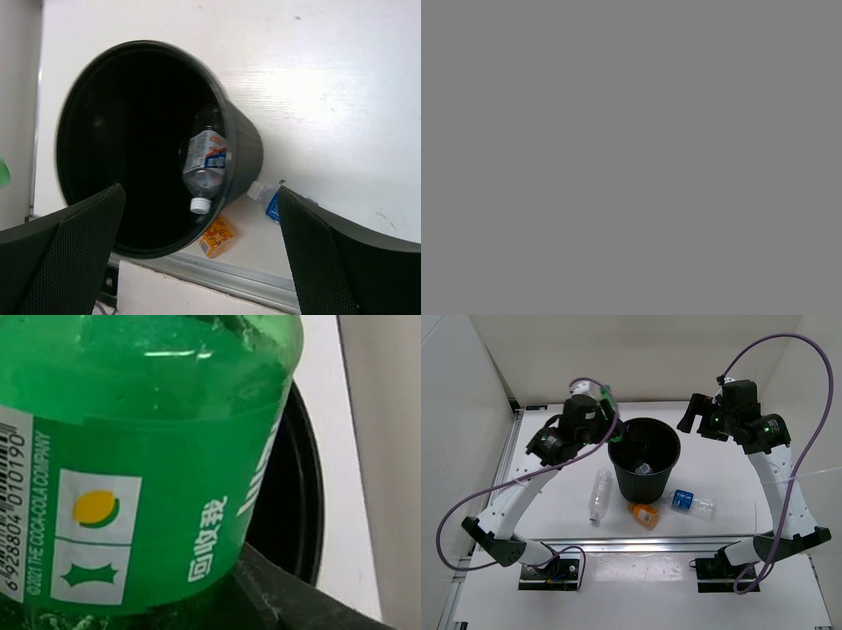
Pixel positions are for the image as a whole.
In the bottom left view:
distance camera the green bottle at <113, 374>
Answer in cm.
7.2 cm from the camera.
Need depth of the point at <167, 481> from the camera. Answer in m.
0.081 m.
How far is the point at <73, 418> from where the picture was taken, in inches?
The point at <73, 418> sits about 2.9 in away.
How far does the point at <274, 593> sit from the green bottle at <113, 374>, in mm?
About 47 mm.
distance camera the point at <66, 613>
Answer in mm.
91 mm.
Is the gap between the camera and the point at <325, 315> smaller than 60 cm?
no
